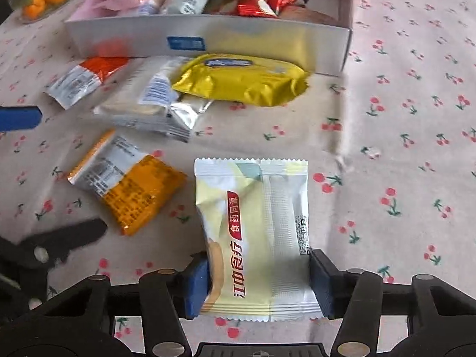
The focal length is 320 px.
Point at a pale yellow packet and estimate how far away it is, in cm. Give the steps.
Pixel: (257, 227)
Endpoints: (254, 159), (261, 321)
Size in pixels = √((261 - 254)² + (321 - 159)²) = 162 px
Actual size ≈ 7.5 cm
Depth = focal length × actual size / size in pixels = 320 × 7.5 / 162 = 14.8 cm
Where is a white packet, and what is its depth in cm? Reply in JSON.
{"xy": [147, 96], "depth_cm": 17.0}
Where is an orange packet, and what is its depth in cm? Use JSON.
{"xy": [130, 184], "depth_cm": 17.6}
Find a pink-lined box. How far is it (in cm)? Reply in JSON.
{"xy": [218, 32], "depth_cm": 21.3}
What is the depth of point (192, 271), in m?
0.10
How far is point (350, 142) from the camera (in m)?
0.20
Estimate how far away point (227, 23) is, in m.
0.20
